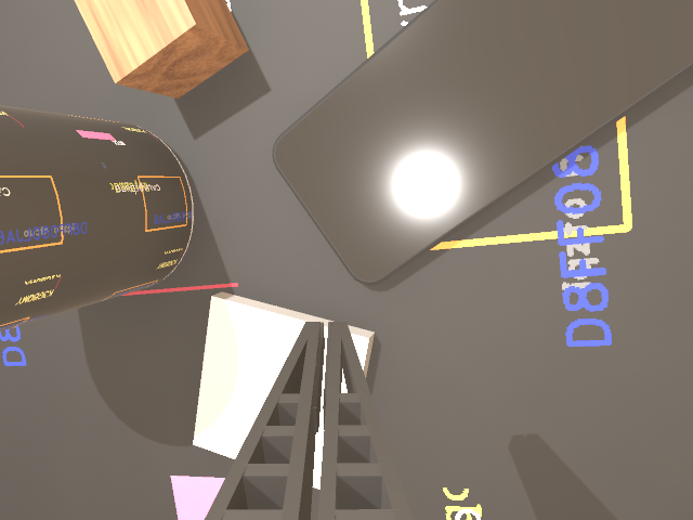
Compared with the phone at (x=470, y=116), the tile at (x=252, y=368) is farther from the lens by 3.9 cm.
From the viewpoint of this photo, the can at (x=85, y=212) is 16.9 cm away.
The camera sees the cube at (x=162, y=41) at a depth of 18.2 cm.
In this image, the depth of the point at (x=446, y=394) is roughly 21.0 cm.
Straight-line distance, the cube at (x=162, y=41) to the point at (x=611, y=433): 21.0 cm.
The scene depth at the point at (x=561, y=272) is 19.1 cm.
Measured from the camera, the point at (x=409, y=209) is 19.6 cm away.
The picture puts the point at (x=141, y=485) at a depth of 26.2 cm.
